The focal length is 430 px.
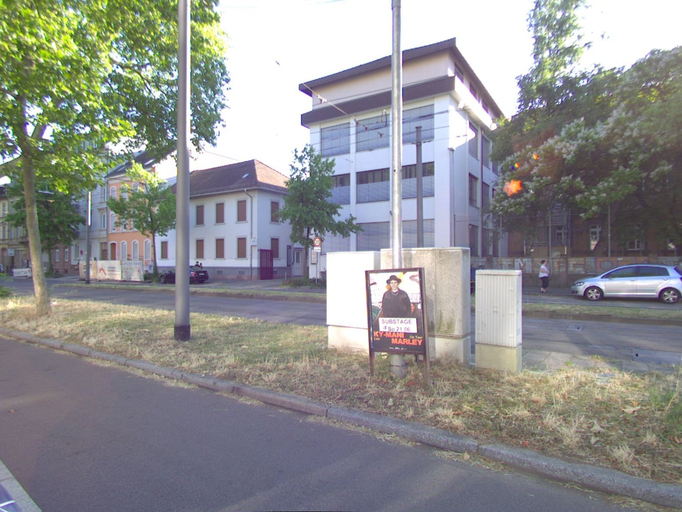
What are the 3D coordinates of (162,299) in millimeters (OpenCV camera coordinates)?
(-8336, 1966, 19317)

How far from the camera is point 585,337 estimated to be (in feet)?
30.4

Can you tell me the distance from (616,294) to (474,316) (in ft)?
54.7

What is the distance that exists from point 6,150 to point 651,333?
46.8 ft

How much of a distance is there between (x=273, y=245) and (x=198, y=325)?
29925mm

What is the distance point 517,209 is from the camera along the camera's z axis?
80.5 feet

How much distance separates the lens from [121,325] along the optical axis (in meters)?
8.28

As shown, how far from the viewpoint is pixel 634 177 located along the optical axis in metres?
21.5

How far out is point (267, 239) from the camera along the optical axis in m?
37.7

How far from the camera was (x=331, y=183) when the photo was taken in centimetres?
2764

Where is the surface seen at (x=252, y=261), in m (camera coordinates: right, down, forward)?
(-7.79, 0.48, 36.71)

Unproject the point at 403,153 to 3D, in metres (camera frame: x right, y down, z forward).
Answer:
(0.68, -1.10, 4.76)

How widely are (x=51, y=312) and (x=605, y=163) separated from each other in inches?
1214

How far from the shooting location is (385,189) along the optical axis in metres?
30.4

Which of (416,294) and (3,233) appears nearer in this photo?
(416,294)

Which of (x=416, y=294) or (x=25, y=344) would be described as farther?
(x=25, y=344)

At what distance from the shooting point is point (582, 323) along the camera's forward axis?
11.6 metres

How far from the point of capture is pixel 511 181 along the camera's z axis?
975 inches

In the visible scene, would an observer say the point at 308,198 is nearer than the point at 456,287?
No

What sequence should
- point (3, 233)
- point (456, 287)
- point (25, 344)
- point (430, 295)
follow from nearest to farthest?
point (430, 295) → point (456, 287) → point (25, 344) → point (3, 233)

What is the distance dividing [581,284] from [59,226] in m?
50.1

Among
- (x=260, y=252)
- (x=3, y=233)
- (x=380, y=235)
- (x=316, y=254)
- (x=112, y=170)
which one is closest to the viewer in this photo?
(x=112, y=170)

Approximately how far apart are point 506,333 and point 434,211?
19.2 meters
